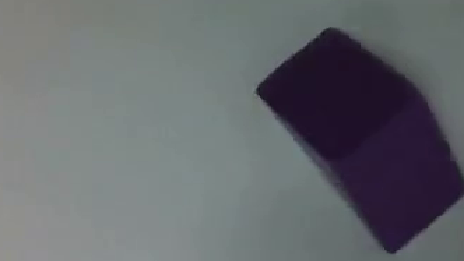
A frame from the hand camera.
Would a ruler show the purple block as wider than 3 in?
nope

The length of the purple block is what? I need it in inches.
2.3 in

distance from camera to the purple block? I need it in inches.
8.7 in

